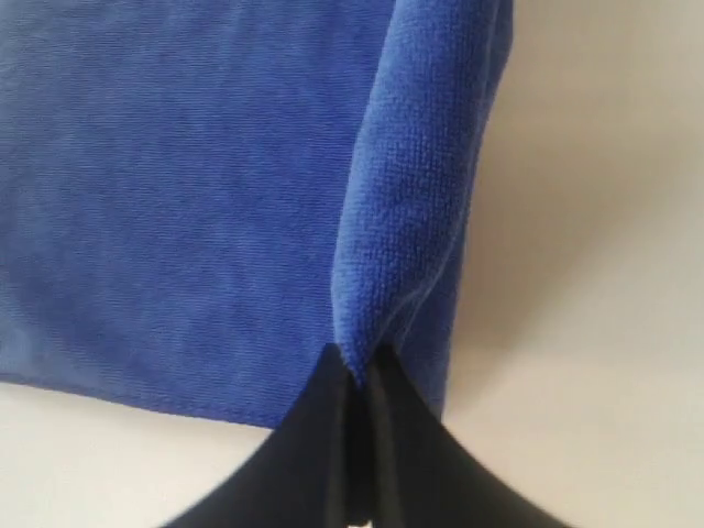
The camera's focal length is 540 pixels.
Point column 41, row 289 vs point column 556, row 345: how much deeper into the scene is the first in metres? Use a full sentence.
The difference in camera distance, point column 41, row 289 minus point column 556, row 345, is 0.034 m.
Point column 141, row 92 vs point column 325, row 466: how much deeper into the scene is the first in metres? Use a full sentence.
The difference in camera distance, point column 141, row 92 minus point column 325, row 466, is 0.147 m.
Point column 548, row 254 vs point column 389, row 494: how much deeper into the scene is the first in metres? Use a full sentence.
The difference in camera distance, point column 548, row 254 minus point column 389, row 494, is 0.128 m.
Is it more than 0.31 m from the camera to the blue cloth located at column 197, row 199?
No.
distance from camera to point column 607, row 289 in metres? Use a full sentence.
The distance from the camera to point column 607, row 289 is 0.187 m.
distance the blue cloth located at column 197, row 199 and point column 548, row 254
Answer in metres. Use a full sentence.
The distance of the blue cloth located at column 197, row 199 from point column 548, row 254 is about 0.132 m.
